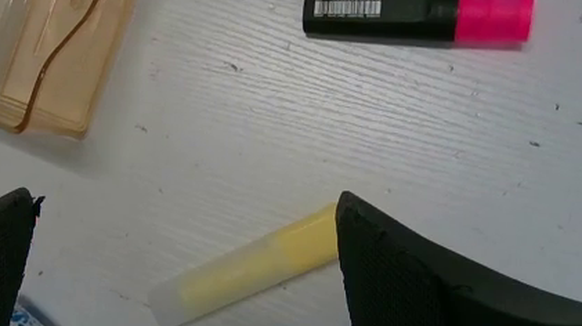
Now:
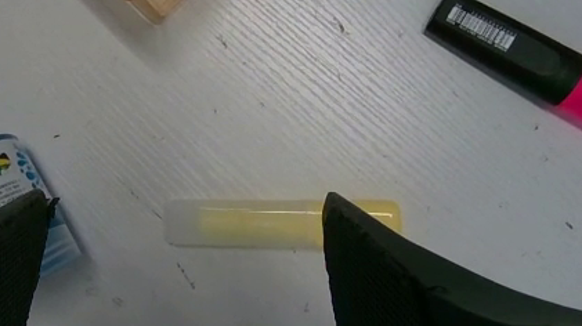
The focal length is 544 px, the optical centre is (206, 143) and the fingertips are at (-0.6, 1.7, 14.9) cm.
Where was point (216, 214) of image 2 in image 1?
[191, 284]
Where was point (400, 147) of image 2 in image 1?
[334, 146]
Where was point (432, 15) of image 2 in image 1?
[303, 18]
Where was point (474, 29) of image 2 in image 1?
[342, 11]
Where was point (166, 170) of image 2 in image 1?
[140, 262]
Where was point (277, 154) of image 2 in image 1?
[228, 203]
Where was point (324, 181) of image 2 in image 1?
[282, 208]
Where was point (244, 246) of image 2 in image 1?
[234, 302]
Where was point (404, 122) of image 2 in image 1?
[327, 121]
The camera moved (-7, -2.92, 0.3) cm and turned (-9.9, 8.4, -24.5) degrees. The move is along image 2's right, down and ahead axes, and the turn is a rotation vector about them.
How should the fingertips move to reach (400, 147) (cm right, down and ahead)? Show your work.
Match in image 1: (334, 146)
Lens distortion: small
With the camera's turn undone = (334, 146) rotated by (9.9, -8.4, 24.5) degrees = (262, 91)
Parallax in x = 262 - 400 = -138 px
Pixels from centre = 262 - 206 = 56 px
Depth = (focal length × move right - pixels from centre × move ahead) / parallax = (544 × (-7) - 56 × 0.3) / (-138) = (-3808 - 16.8) / (-138) = -3824.8 / (-138) = 27.7 cm
Right of the camera = (x - centre x) × depth / focal length = (400 - 206) × 27.7 / 544 = 9.9 cm
Down from the camera = (y - centre y) × depth / focal length = (147 - 143) × 27.7 / 544 = 0.2 cm
From the fingertips = (right, down, depth) - fingertips = (9.9, 0.2, 27.7) - (-0.6, 1.7, 14.9) = (10.5, -1.5, 12.8) cm
Would the fingertips close on that exact spot? no
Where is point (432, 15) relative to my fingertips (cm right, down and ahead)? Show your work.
Match in image 1: (303, 18)
Lens distortion: small
With the camera's turn undone = (303, 18) rotated by (9.9, -8.4, 24.5) degrees = (291, -42)
Parallax in x = 291 - 432 = -141 px
Pixels from centre = 291 - 206 = 85 px
Depth = (focal length × move right - pixels from centre × move ahead) / parallax = (544 × (-7) - 85 × 0.3) / (-141) = (-3808 - 25.5) / (-141) = -3833.5 / (-141) = 27.2 cm
Right of the camera = (x - centre x) × depth / focal length = (432 - 206) × 27.2 / 544 = 11.3 cm
Down from the camera = (y - centre y) × depth / focal length = (15 - 143) × 27.2 / 544 = -6.4 cm
From the fingertips = (right, down, depth) - fingertips = (11.3, -6.4, 27.2) - (-0.6, 1.7, 14.9) = (11.9, -8.1, 12.3) cm
Would the fingertips close on that exact spot? no
